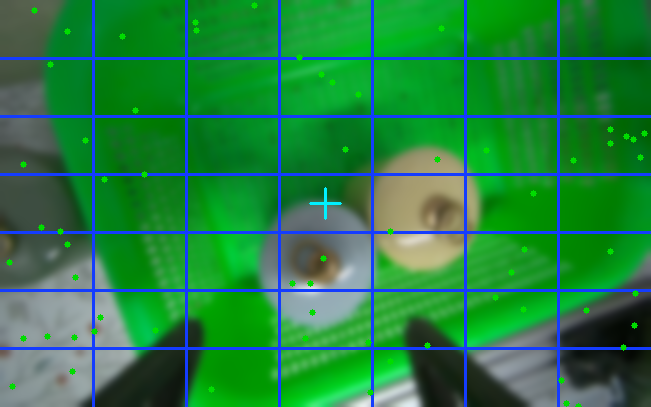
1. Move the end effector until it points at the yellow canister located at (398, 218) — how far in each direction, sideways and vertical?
5.6 centimeters to the right and 1.1 centimeters up.
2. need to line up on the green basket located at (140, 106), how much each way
Move 11.9 centimeters to the left and 7.2 centimeters up to align with the green basket located at (140, 106).
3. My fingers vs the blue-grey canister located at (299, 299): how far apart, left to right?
Should be 0.8 centimeters to the left.
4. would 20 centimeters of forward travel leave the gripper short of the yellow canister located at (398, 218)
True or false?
False
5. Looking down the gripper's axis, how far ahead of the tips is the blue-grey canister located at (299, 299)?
The blue-grey canister located at (299, 299) is 3.8 centimeters ahead.
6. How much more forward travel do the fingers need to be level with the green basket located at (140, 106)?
10.7 centimeters.
